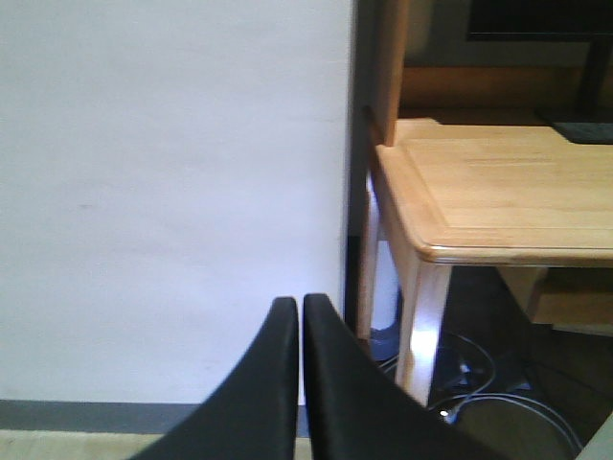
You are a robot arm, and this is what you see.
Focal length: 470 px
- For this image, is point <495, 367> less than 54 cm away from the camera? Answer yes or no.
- no
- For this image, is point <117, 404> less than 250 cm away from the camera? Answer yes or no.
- yes
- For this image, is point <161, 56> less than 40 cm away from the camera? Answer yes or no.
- no
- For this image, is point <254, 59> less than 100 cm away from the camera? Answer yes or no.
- yes
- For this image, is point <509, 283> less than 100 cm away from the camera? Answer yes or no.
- yes
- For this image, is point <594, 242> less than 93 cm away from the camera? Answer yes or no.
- yes
